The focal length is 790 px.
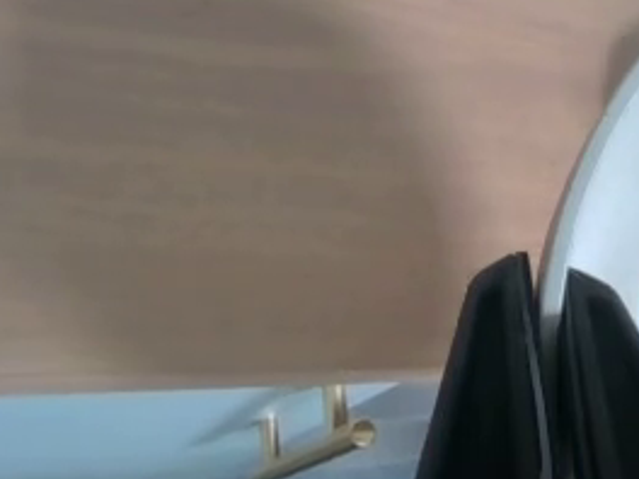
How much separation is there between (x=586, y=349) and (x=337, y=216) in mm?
156

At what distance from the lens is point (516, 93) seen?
298mm

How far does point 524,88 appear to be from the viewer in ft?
0.989

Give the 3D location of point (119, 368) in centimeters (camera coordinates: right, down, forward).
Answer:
(-4.7, 3.2, 20.4)

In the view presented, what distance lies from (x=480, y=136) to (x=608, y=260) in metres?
0.148

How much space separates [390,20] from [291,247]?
10.0 centimetres

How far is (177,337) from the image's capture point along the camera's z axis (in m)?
0.212

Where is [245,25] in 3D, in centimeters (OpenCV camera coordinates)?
(-2.0, -6.5, 26.0)

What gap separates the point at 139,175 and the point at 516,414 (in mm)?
160

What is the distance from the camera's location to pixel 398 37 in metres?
0.285

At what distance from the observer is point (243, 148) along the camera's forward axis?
242 millimetres

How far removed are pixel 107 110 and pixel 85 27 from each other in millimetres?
25

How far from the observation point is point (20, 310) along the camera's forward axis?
201mm

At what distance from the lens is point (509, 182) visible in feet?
0.912

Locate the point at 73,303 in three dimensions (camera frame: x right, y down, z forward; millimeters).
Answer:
(-57, 16, 206)

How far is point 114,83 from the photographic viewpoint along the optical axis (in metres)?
0.235

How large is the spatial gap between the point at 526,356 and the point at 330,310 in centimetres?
14.0

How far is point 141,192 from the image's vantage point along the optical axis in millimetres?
225
